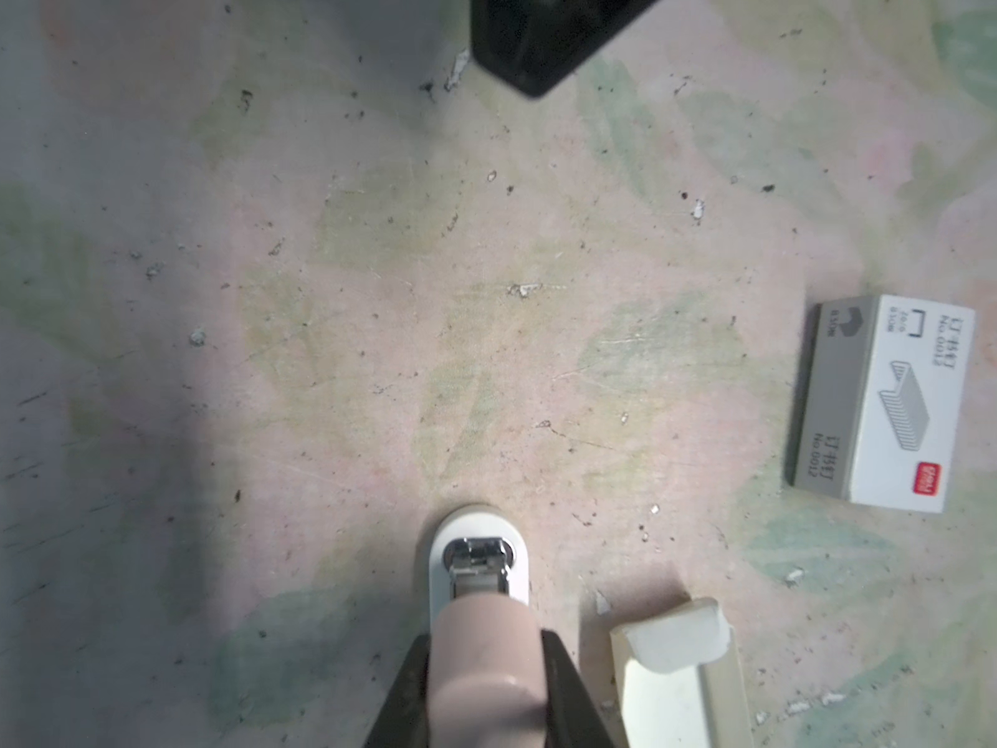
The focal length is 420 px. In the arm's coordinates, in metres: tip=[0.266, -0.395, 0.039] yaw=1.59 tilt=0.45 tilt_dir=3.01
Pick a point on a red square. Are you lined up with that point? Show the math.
Red square: at (929, 471)
Where the gripper would land: (479, 652)
Error right in the picture ~ 0.128 m
Error up in the picture ~ 0.033 m
Picture right, in the arm's axes = (cos(yaw), sin(yaw)) = (cos(1.59), sin(1.59)) = (-0.019, 1.000)
Picture up, in the arm's axes = (-sin(yaw), cos(yaw)) = (-1.000, -0.019)
Move = error right * picture right + error up * picture up = 0.128 * (-0.019, 1.000) + 0.033 * (-1.000, -0.019) = (-0.035, 0.127) m
Goal = tip + move = (0.266, -0.395) + (-0.035, 0.127) = (0.231, -0.268) m
Distance to move = sqrt((-0.035)**2 + 0.127**2) = 0.132 m
Lined up (within 0.02 m)? 0.132 >= 0.02, so no
